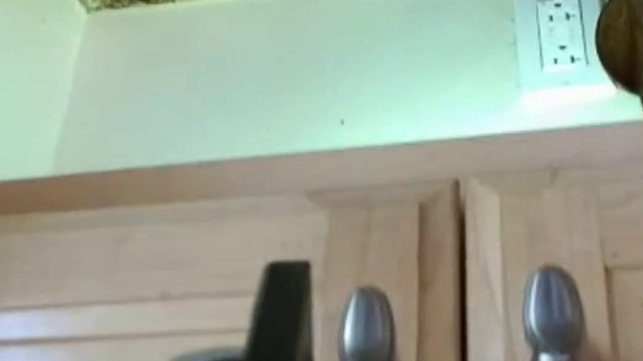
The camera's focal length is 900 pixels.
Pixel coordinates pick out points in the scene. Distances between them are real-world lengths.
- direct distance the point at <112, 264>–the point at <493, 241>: 12cm
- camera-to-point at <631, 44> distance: 61cm
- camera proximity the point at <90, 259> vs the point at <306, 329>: the point at <306, 329>
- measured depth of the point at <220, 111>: 74cm
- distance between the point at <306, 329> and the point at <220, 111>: 61cm
